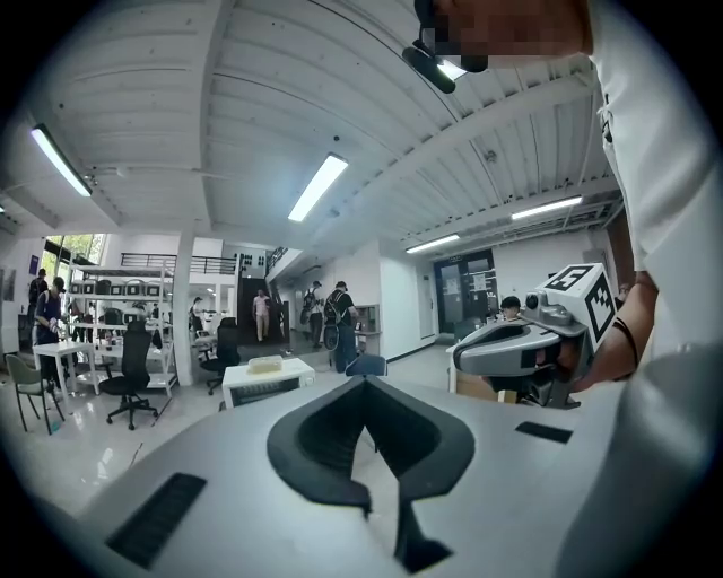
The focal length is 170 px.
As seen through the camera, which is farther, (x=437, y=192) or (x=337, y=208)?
(x=337, y=208)

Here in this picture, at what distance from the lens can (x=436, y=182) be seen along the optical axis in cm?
204.4

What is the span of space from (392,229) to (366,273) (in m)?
1.178

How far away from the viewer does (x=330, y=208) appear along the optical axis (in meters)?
2.677

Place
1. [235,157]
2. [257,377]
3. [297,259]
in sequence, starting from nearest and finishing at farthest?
[257,377] → [235,157] → [297,259]

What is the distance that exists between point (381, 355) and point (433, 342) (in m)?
2.128

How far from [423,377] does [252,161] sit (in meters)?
3.925

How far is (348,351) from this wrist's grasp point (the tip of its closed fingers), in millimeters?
3046

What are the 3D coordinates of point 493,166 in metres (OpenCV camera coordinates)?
(1.711, -1.632, 1.590)

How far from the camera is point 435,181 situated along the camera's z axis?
2033 mm

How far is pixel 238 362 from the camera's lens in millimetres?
2358

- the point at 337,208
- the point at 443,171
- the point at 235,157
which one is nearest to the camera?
the point at 235,157

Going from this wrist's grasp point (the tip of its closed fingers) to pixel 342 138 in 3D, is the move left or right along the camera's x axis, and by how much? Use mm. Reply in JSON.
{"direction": "left", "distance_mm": 193}

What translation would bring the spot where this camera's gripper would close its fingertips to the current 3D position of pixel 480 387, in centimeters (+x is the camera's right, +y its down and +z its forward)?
(117.2, 89.8, 124.7)

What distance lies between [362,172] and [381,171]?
0.242 meters

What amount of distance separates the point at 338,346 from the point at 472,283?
4.080 m

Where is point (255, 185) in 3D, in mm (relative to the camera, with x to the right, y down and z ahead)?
(-1434, -1450, 1893)

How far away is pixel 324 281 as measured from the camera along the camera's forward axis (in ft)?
17.630

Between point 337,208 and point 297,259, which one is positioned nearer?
point 337,208

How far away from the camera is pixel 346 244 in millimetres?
4243

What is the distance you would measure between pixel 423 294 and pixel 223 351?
15.761ft

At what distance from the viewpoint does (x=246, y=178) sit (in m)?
1.714

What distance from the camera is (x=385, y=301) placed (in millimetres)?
3730

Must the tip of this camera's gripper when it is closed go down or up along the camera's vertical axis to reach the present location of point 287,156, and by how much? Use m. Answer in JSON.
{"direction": "up", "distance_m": 1.566}

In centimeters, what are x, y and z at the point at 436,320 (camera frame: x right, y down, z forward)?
(236.5, 88.9, 507.2)

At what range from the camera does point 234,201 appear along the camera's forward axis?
6.899 feet

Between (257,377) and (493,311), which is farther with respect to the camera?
(493,311)
